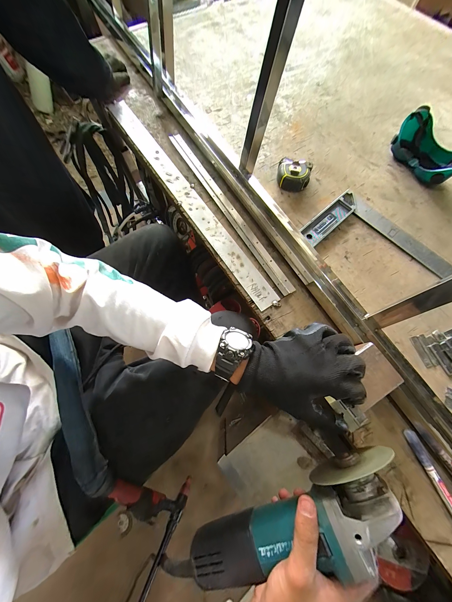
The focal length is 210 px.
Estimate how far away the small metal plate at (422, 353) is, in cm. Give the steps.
Edges: (415, 335), (432, 367)
Actual size ≈ 6.2 cm
Apparent size = √((432 − 415)² + (367 − 335)²) = 36 px
Depth = focal length × actual size / apparent size = 210 × 6.2 / 36 = 36.2 cm
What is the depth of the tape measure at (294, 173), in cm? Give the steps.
Edges: (276, 174), (310, 174)
Actual size ≈ 7.7 cm
Apparent size = 310 − 276 = 34 px
Depth = focal length × actual size / apparent size = 210 × 7.7 / 34 = 47.6 cm
